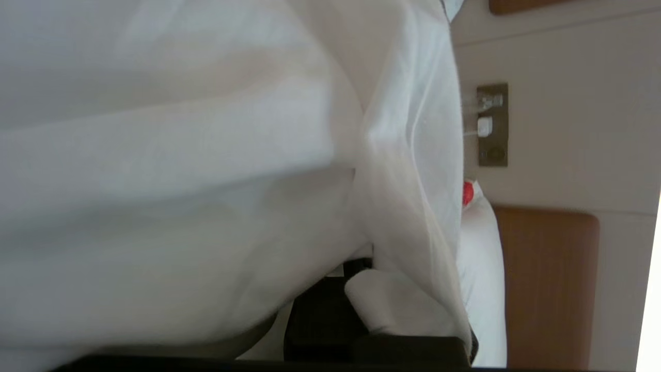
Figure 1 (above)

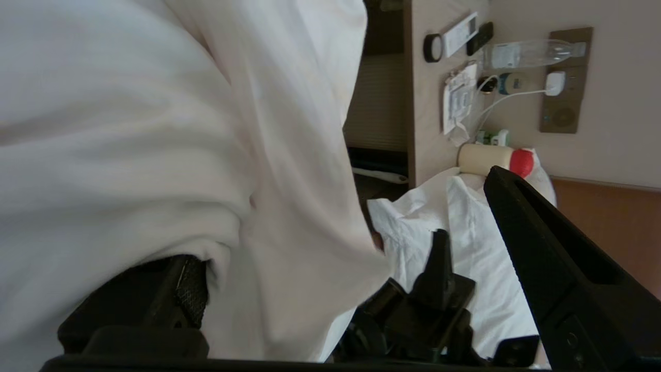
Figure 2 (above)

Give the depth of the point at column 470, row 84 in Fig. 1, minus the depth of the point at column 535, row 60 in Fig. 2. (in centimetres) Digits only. 18.9
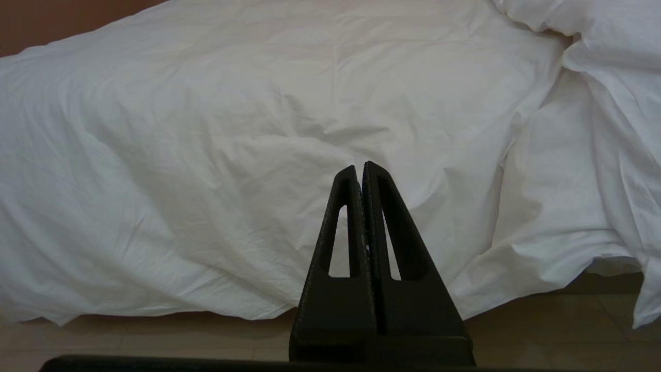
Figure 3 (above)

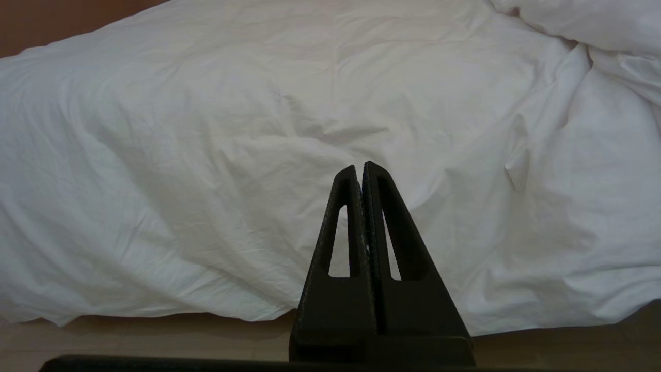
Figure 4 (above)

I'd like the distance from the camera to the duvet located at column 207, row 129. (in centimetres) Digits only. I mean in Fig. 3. 51.1
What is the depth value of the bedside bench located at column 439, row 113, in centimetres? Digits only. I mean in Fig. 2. 79.5
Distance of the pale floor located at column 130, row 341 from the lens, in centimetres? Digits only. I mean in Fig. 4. 78.7
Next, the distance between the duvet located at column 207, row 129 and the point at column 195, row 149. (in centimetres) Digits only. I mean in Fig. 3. 3.5
